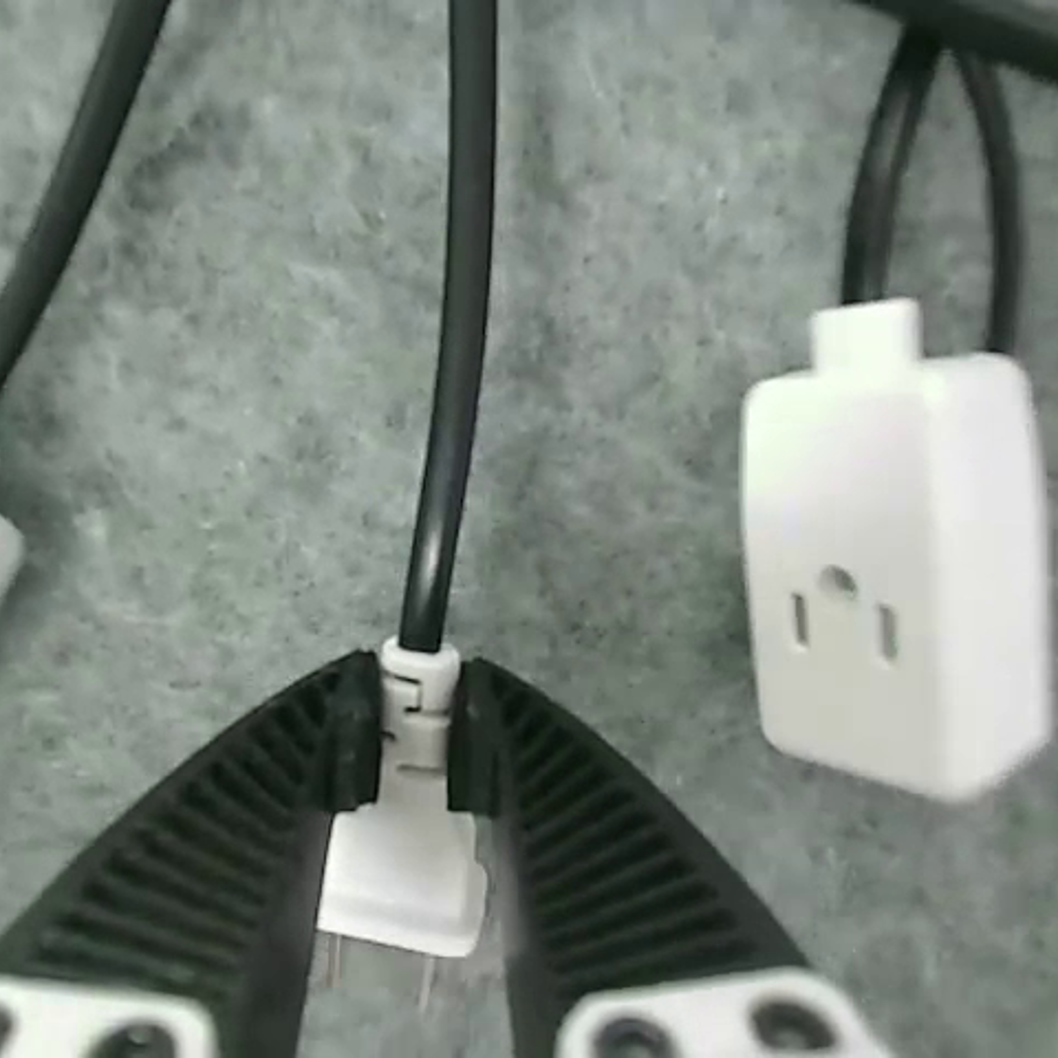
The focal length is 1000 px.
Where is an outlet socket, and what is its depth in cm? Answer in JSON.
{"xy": [895, 578], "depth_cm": 12.1}
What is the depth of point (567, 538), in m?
0.142
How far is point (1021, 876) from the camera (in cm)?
15.6
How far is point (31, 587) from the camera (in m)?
0.143
